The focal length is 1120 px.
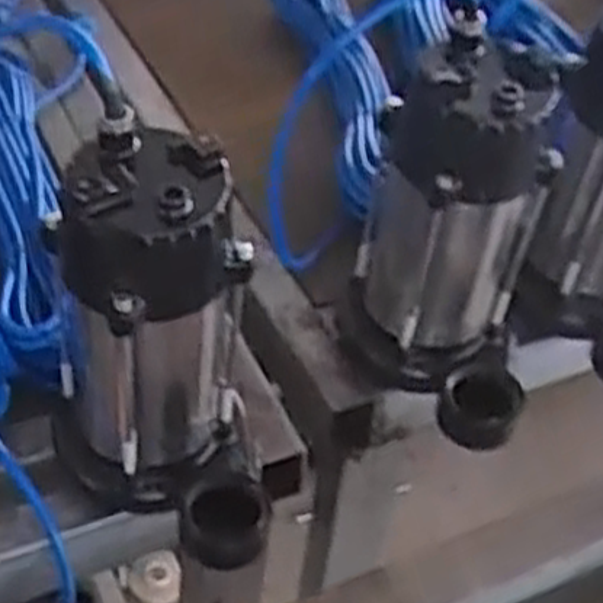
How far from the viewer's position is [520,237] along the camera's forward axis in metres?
0.727

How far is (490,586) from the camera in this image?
0.691m

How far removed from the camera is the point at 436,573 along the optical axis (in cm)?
67.6

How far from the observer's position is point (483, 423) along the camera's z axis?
73.3 cm

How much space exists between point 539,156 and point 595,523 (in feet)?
0.785

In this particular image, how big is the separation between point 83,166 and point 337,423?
0.306 meters

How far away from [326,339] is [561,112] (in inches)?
8.86

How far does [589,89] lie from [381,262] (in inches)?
6.81

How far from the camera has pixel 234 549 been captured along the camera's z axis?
64.6 centimetres

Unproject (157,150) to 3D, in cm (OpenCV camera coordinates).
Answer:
(-7.5, -7.8, 58.5)

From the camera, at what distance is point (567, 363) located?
2.765 ft

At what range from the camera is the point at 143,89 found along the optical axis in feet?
3.446

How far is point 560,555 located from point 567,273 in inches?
8.05

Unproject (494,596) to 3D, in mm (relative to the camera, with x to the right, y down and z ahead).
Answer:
(120, 183, 698)

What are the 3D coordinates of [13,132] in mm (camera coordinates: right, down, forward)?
(-239, -140, 929)

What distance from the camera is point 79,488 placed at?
2.269 ft

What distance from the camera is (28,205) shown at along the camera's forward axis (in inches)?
33.94

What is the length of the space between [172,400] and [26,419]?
112mm
